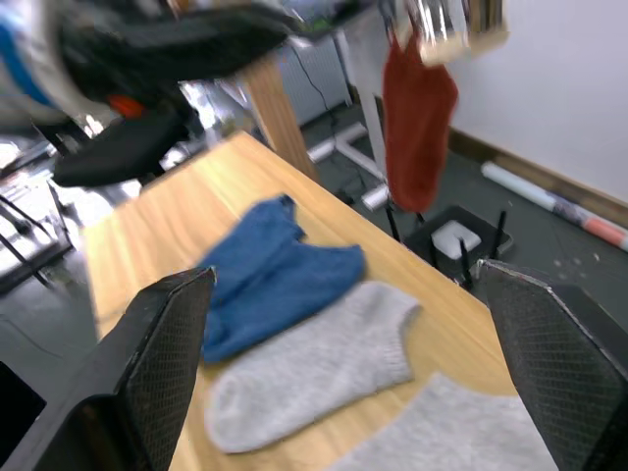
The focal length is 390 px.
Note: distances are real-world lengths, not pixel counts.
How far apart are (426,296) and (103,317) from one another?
1.222ft

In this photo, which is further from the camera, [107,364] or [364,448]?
[364,448]

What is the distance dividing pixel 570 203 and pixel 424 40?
106.7cm

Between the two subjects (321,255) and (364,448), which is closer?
(364,448)

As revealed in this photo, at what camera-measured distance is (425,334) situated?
1.039 feet

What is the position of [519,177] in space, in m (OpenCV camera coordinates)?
(0.636, -0.181, 1.186)

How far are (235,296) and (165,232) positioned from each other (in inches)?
8.37

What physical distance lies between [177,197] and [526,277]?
58.2cm

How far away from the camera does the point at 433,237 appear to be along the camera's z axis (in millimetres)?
1093

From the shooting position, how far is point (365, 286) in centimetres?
36.0

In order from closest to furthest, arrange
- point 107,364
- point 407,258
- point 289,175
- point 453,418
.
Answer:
1. point 107,364
2. point 453,418
3. point 407,258
4. point 289,175

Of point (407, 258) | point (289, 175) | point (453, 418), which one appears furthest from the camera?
point (289, 175)

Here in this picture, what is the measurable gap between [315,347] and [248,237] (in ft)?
0.544

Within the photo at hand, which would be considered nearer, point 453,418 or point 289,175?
point 453,418

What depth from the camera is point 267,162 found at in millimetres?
588

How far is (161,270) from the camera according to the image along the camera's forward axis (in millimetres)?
493

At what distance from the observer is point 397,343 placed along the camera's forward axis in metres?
0.312

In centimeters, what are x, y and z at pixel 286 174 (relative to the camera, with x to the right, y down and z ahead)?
(-4.1, -8.7, 54.6)

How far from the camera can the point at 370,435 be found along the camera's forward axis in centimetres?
27.5

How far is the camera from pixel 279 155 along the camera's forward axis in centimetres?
58.6

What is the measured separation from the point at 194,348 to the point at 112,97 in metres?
0.167

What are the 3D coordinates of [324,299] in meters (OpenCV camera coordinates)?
(0.009, 0.060, 0.359)

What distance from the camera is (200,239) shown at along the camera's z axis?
0.513 meters
